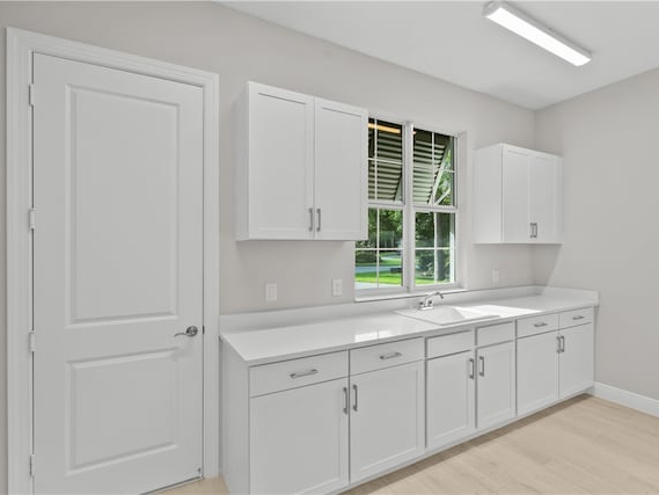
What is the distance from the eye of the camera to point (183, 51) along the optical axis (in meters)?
2.27

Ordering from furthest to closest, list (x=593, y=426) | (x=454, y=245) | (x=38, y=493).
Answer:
(x=454, y=245), (x=593, y=426), (x=38, y=493)

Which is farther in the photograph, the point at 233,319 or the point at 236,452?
the point at 233,319

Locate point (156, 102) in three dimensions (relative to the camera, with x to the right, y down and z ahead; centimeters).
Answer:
(-97, -82, 216)

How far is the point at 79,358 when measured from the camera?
1.98 metres

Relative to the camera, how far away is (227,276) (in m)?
2.38

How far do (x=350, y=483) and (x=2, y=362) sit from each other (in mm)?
1838

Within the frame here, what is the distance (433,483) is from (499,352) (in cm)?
104

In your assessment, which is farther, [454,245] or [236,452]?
[454,245]

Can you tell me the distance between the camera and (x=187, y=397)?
222 cm

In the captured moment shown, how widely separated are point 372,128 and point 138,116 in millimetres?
1748

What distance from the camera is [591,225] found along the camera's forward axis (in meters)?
3.54

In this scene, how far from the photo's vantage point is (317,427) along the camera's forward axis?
6.47 feet

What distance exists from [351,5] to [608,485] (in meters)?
3.27

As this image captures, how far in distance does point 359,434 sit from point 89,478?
1.43 meters

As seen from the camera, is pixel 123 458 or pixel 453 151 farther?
pixel 453 151

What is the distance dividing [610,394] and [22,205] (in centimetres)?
457

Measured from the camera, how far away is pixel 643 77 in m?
3.18

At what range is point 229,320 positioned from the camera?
2.36 metres

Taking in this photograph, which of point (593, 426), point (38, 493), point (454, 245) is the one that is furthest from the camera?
point (454, 245)

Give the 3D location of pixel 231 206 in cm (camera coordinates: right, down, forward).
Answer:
(-62, -25, 239)

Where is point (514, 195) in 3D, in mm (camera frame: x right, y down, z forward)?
(1713, -482, 3428)

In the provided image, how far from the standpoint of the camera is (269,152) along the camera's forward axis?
87.6 inches
